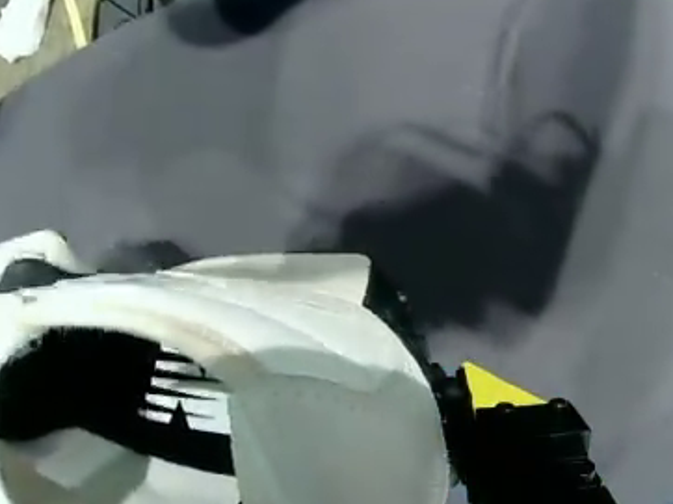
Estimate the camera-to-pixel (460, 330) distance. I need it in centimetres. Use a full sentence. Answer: In camera coordinates, pixel (460, 330) has a depth of 28.3cm.
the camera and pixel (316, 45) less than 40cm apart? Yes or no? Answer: Yes.
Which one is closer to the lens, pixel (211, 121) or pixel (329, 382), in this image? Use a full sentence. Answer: Of pixel (329, 382) and pixel (211, 121), the one nearer the lens is pixel (329, 382).
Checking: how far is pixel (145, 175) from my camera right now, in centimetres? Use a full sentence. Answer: From the viewpoint of this photo, pixel (145, 175) is 31.1cm away.
